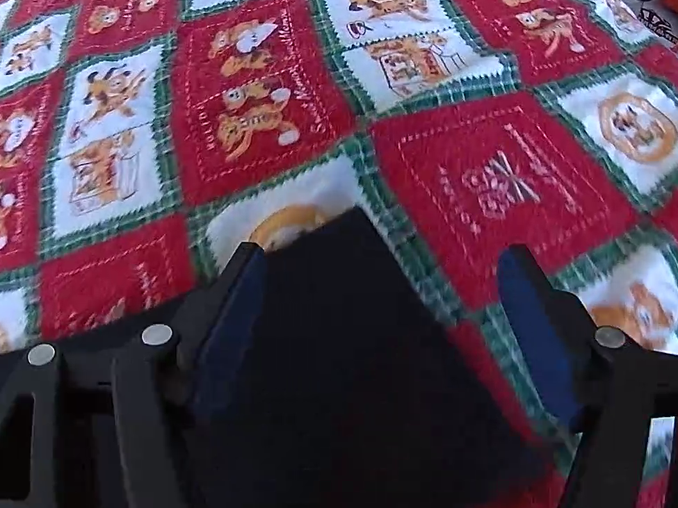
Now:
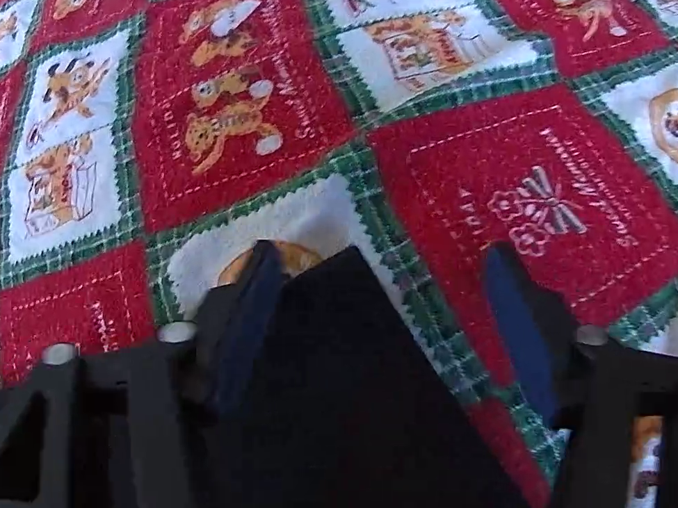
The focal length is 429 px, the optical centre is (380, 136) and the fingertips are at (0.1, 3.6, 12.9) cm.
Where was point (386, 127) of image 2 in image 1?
[381, 122]
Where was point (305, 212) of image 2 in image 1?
[320, 183]
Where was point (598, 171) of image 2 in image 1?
[551, 156]
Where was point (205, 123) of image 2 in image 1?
[234, 121]
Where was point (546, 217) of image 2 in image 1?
[507, 190]
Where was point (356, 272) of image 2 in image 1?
[358, 228]
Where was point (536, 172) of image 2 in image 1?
[500, 156]
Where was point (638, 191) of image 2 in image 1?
[585, 172]
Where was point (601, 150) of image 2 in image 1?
[554, 141]
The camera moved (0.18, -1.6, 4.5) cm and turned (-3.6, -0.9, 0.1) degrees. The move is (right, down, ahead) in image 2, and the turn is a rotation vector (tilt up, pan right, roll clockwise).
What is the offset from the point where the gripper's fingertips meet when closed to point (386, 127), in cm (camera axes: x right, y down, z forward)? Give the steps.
Same point in image 1: (381, 122)
Lens distortion: small
Corrected for the turn = (381, 122) rotated by (3.6, 0.9, -0.1) degrees = (388, 95)
Shift in y = 95 − 127 = -32 px
Pixels from centre = 95 − 136 = -41 px
Depth = (focal length × move down − pixels from centre × move ahead) / shift = (429 × (-1.6) − (-41) × 4.5) / (-32) = (-686.4 − (-184.5)) / (-32) = -501.9 / (-32) = 15.7 cm
Right of the camera = (x − centre x) × depth / focal length = (386 − 380) × 15.7 / 429 = 0.2 cm
Down from the camera = (y − centre y) × depth / focal length = (127 − 136) × 15.7 / 429 = -0.3 cm
From the fingertips = (right, down, depth) − fingertips = (0.2, -0.3, 15.7) − (0.1, 3.6, 12.9) = (0.1, -3.9, 2.8) cm
Between the fingers? no
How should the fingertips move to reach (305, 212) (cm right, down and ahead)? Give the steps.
Same point in image 1: (320, 183)
Lens distortion: small
Corrected for the turn = (320, 183) rotated by (3.6, 0.9, -0.1) degrees = (327, 156)
Shift in y = 156 − 212 = -56 px
Pixels from centre = 156 − 136 = 20 px
Depth = (focal length × move down − pixels from centre × move ahead) / shift = (429 × (-1.6) − 20 × 4.5) / (-56) = (-686.4 − 90) / (-56) = -776.4 / (-56) = 13.9 cm
Right of the camera = (x − centre x) × depth / focal length = (305 − 380) × 13.9 / 429 = -2.4 cm
Down from the camera = (y − centre y) × depth / focal length = (212 − 136) × 13.9 / 429 = 2.5 cm
From the fingertips = (right, down, depth) − fingertips = (-2.4, 2.5, 13.9) − (0.1, 3.6, 12.9) = (-2.5, -1.1, 1.0) cm
Between the fingers? maybe
